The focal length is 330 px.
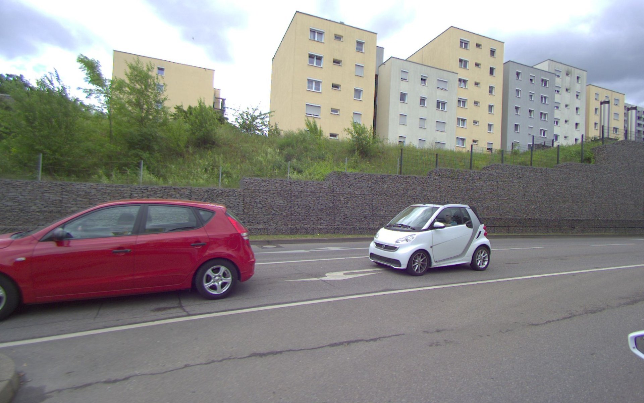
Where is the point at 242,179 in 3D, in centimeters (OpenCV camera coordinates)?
(-334, -95, 1341)

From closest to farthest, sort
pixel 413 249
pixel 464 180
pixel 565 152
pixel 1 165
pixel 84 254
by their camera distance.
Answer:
pixel 84 254
pixel 413 249
pixel 1 165
pixel 464 180
pixel 565 152

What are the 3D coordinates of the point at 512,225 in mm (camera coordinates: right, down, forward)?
(10499, 1175, 18434)

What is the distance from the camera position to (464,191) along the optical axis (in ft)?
58.1

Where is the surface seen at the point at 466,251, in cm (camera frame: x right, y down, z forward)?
(326, 104, 760)

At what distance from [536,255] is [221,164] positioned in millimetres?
12661

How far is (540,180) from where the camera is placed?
65.4 feet

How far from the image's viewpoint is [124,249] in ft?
14.7

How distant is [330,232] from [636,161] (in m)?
24.4

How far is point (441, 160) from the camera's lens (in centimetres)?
2021

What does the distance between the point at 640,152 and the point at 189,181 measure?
30.1m

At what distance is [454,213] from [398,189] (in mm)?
8216

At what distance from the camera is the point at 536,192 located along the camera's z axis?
1962 centimetres

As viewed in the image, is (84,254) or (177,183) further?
(177,183)

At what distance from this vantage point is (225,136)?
1871 cm

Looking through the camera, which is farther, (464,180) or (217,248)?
(464,180)

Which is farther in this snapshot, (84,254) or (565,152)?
(565,152)

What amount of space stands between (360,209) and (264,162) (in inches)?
212

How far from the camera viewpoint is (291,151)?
695 inches

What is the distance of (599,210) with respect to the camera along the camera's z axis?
21.5 m

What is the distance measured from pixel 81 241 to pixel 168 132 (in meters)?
12.9

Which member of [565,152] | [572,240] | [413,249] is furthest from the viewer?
[565,152]

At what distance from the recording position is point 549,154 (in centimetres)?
2246
